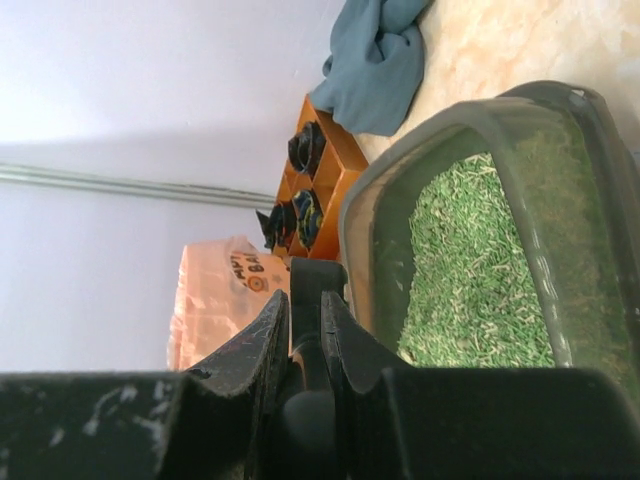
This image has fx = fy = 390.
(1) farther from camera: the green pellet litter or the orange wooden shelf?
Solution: The orange wooden shelf is more distant.
